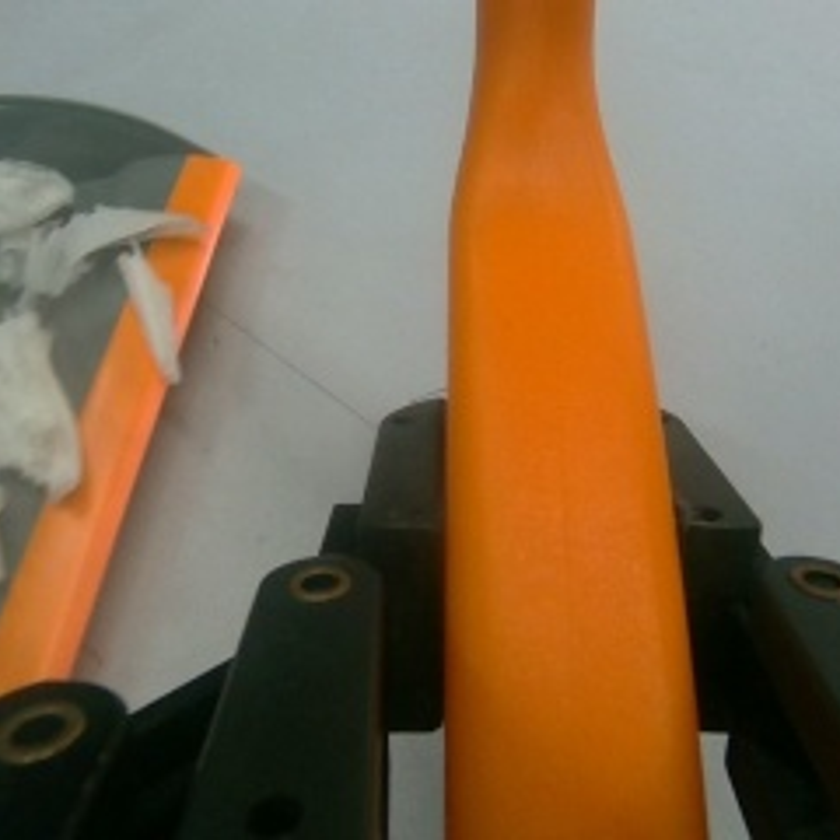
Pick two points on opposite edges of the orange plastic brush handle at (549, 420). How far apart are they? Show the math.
Actual size ≈ 2.3 cm
Edges: (448, 423), (658, 417)
Apparent size = √((658 − 448)² + (423 − 417)²) = 210 px
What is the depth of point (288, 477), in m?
0.20
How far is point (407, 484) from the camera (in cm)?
8.6
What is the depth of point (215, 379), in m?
0.22
